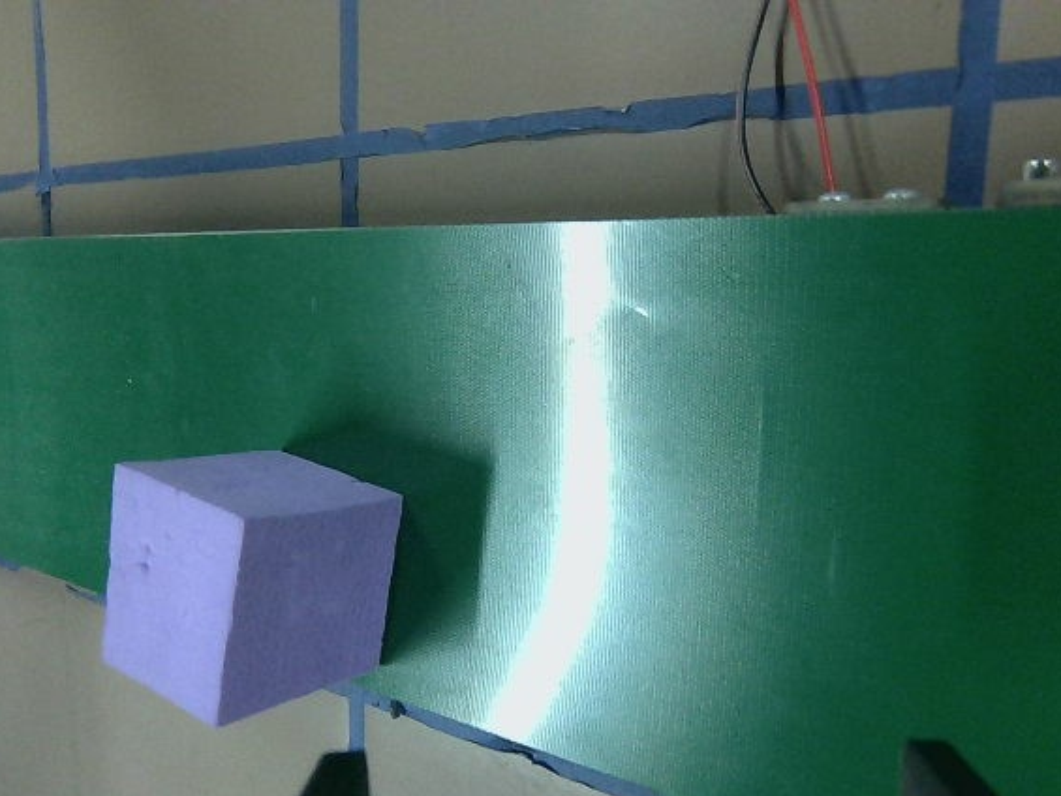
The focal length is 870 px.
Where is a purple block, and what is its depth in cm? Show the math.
Position in the image: (250, 558)
Endpoints: (109, 579), (385, 596)
Size in the image = sqrt((385 - 109)^2 + (596 - 579)^2) = 277 px
Real size ≈ 7.8 cm
Distance from the camera = focal length * real size / size in the image = 870 * 7.8 / 277 = 24.5 cm
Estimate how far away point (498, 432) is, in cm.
24.6
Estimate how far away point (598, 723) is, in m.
0.239
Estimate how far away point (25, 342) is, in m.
0.381
